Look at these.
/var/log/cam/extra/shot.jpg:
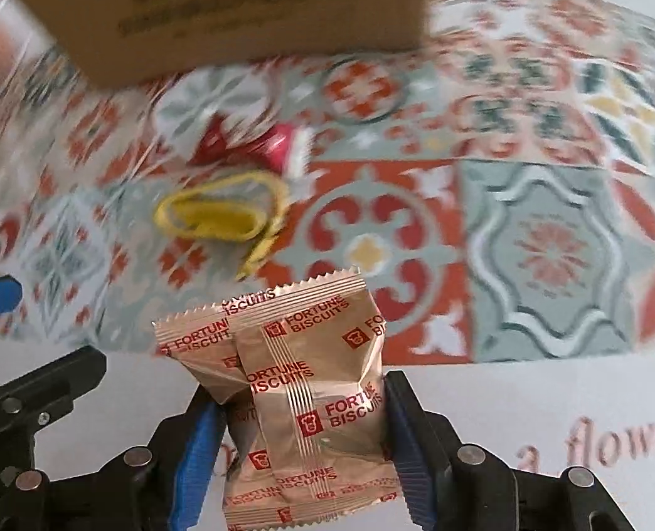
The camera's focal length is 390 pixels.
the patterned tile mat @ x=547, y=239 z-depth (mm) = 169
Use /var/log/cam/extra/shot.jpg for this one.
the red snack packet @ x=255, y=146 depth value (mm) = 180
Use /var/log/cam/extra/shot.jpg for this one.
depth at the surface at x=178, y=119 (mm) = 217
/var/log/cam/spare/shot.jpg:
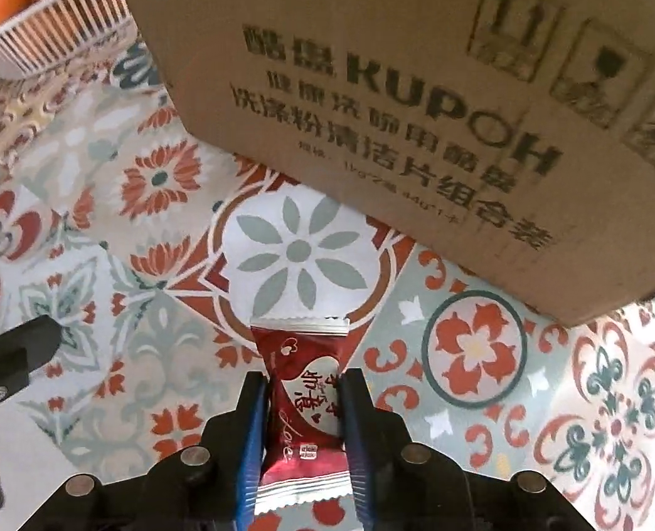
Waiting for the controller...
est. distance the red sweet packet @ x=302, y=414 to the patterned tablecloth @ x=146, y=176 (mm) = 169
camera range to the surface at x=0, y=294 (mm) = 175
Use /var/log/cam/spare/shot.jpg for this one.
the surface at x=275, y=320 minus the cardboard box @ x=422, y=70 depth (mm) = 38
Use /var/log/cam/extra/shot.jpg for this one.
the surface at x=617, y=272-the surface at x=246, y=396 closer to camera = surface at x=246, y=396
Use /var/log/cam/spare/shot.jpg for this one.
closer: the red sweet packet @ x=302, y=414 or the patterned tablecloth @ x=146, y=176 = red sweet packet
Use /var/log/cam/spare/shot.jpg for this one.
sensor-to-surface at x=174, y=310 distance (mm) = 170
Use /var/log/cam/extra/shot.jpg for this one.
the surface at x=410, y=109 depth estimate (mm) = 198
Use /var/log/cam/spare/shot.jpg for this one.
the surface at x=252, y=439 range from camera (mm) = 82
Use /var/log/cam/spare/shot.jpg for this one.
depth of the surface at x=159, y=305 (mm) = 171
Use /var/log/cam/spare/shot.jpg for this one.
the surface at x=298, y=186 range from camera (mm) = 193
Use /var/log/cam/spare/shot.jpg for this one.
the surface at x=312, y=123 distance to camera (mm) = 142
